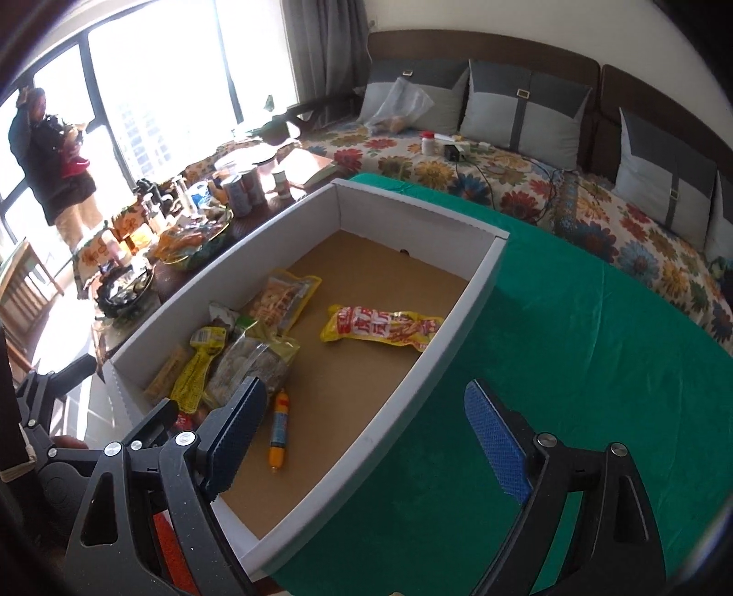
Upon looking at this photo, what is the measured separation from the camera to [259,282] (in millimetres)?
446

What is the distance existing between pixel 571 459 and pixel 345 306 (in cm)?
36.7

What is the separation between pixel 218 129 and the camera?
2351mm

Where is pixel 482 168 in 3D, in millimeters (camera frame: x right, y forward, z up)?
(420, 847, 477)

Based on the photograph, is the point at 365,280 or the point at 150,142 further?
the point at 150,142

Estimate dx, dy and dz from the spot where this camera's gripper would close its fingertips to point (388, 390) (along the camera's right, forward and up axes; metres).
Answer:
(0.029, 0.192, -0.065)

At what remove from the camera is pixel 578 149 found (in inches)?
31.78

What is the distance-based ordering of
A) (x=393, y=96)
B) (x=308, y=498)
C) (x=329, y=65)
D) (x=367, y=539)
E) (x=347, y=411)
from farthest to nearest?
1. (x=329, y=65)
2. (x=393, y=96)
3. (x=347, y=411)
4. (x=367, y=539)
5. (x=308, y=498)

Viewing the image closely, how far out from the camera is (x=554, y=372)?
0.975ft

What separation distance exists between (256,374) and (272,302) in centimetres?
13.3

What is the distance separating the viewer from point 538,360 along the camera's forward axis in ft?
1.026

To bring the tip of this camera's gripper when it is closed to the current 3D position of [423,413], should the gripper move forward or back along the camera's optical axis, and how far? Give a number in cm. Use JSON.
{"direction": "forward", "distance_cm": 16.3}

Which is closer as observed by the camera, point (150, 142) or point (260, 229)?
point (260, 229)

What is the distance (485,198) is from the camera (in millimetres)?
786

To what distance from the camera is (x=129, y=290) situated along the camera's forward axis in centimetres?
53.1

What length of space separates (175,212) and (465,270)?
2.993ft

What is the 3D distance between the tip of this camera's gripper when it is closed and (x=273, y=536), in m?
0.139

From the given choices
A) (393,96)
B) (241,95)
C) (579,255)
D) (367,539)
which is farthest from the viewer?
(241,95)

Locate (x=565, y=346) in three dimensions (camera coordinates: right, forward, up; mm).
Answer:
(282, 318, -59)

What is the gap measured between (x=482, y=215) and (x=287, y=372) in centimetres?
47.1

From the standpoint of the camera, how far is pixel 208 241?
0.612 meters

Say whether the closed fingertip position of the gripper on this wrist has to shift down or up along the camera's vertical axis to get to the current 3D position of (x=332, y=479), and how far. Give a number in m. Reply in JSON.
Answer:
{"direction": "down", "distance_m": 0.088}

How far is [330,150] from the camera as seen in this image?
1.079 metres

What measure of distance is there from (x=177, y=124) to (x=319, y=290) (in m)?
3.021

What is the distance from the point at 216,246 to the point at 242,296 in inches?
12.29

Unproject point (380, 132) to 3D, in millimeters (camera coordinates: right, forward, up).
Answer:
(83, 1160, 812)

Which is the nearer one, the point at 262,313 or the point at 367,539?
the point at 367,539
